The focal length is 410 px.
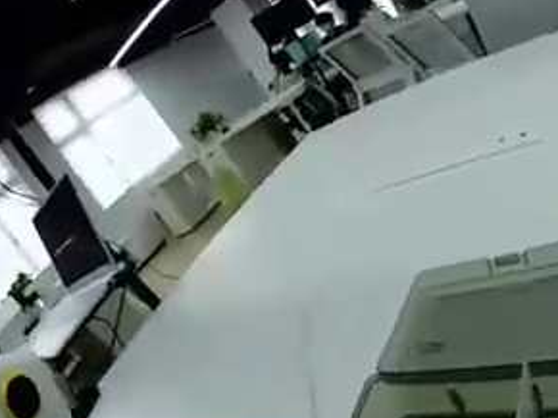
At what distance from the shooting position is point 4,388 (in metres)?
0.143

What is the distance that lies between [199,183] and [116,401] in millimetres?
4589

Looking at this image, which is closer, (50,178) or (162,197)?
(50,178)

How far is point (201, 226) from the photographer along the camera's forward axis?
15.942 ft

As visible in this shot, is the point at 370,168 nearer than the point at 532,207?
No

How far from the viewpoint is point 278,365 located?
0.409 meters

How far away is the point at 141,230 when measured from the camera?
5027 millimetres

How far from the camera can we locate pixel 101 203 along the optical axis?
15.770ft

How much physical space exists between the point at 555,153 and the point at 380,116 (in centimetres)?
65.5

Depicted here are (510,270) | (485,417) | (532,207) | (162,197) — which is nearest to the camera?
(485,417)

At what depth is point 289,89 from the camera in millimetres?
4378

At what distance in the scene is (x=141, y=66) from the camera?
5.555 metres

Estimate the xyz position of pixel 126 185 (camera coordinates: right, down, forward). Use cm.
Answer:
(-199.5, -34.0, 507.1)

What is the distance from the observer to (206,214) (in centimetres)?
508.8

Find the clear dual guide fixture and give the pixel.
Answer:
(503, 390)

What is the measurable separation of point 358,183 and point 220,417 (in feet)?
1.516

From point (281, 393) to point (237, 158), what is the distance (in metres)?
4.130

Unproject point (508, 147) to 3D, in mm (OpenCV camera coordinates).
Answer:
(306, -92, 484)
